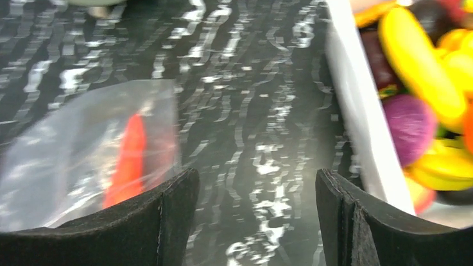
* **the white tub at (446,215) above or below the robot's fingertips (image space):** below
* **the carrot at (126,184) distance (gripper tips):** 29.3 centimetres
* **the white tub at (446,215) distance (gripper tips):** 28.2 centimetres
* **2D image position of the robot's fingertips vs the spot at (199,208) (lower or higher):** higher
